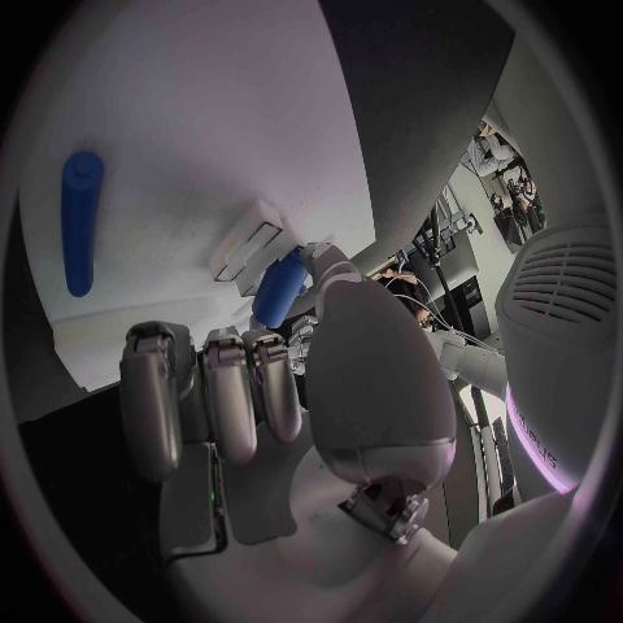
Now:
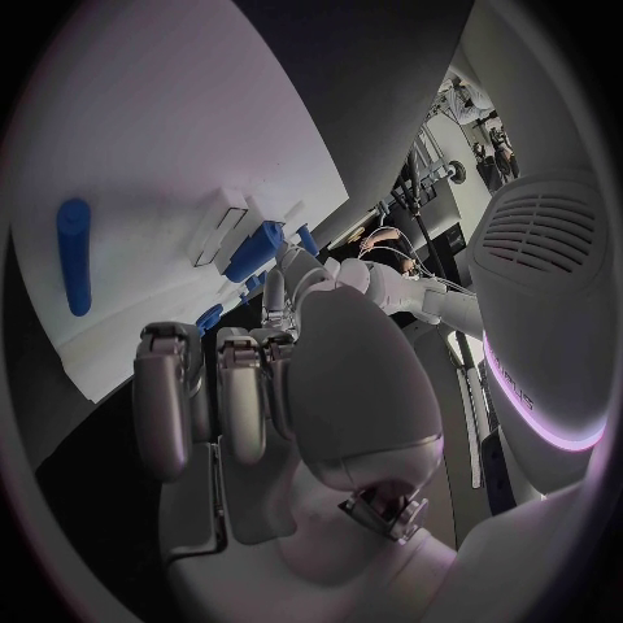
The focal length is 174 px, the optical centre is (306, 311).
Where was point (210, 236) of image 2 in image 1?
[237, 250]
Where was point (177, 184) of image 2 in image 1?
[210, 179]
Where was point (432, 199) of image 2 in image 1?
[451, 250]
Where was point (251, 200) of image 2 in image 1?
[286, 221]
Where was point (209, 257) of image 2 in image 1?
[232, 274]
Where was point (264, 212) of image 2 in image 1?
[297, 237]
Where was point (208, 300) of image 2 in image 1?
[222, 320]
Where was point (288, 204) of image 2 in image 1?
[321, 236]
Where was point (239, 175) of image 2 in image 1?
[278, 190]
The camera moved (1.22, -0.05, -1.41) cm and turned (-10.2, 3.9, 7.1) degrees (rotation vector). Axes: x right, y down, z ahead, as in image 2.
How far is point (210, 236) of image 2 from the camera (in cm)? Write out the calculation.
Match in image 1: (237, 250)
Lens distortion: too large to triangulate
Depth ≈ 10.7 cm
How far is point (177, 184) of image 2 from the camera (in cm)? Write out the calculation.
Match in image 1: (210, 179)
Lens distortion: too large to triangulate
Depth ≈ 6.5 cm
